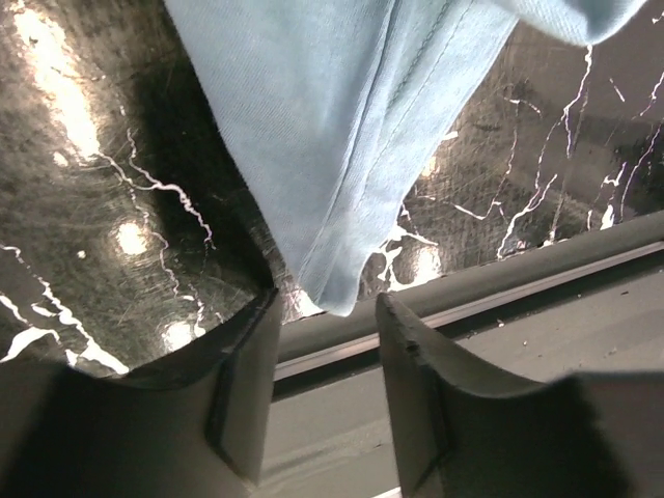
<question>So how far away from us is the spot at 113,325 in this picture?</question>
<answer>14 cm</answer>
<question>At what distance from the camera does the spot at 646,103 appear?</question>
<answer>16 cm</answer>
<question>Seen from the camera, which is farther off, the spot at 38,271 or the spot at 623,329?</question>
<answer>The spot at 623,329</answer>
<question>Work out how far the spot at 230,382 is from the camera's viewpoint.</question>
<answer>9 cm</answer>
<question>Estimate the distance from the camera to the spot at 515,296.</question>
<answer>21 cm</answer>
